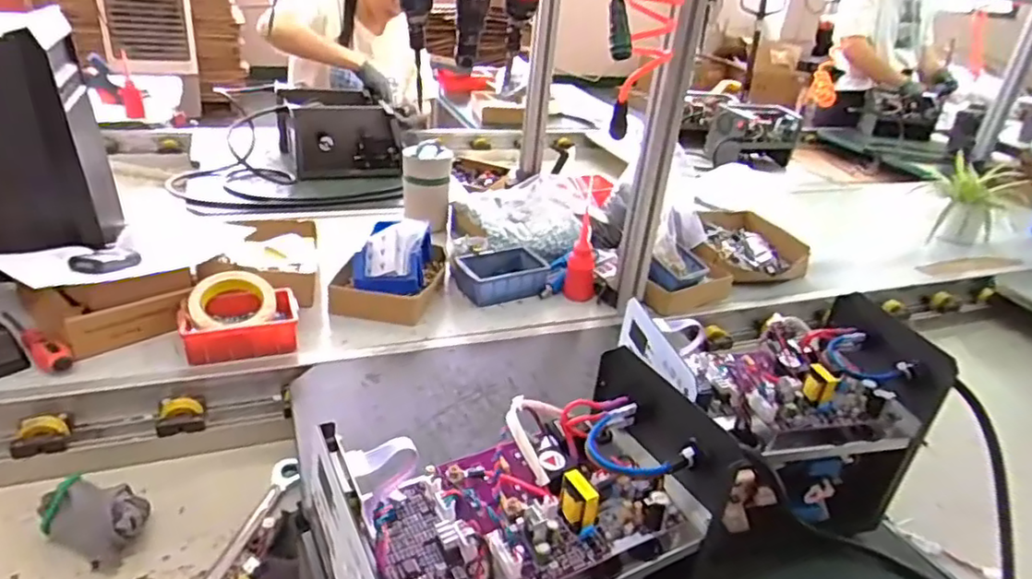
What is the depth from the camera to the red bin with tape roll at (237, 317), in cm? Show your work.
Edges: (177, 317), (298, 317)
True size across the line of sight ≈ 16.6 cm
Size in pixels = 298 - 177 = 121 px
Focal length ≈ 640 px
Distance from the camera = focal length * true size / size in pixels = 640 * 16.6 / 121 = 87.8 cm
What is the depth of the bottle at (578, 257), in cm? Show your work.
Edges: (583, 214), (583, 302)
True size across the line of sight ≈ 14.6 cm
Size in pixels = 302 - 214 = 88 px
Distance from the camera = focal length * true size / size in pixels = 640 * 14.6 / 88 = 106.2 cm
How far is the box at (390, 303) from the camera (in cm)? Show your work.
Edges: (328, 284), (444, 284)
True size across the line of sight ≈ 18.7 cm
Size in pixels = 444 - 328 = 116 px
Distance from the camera = focal length * true size / size in pixels = 640 * 18.7 / 116 = 103.2 cm
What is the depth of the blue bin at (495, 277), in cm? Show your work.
Edges: (455, 283), (550, 269)
True size across the line of sight ≈ 16.4 cm
Size in pixels = sqrt((550 - 455)^2 + (283 - 269)^2) = 96 px
Distance from the camera = focal length * true size / size in pixels = 640 * 16.4 / 96 = 109.3 cm
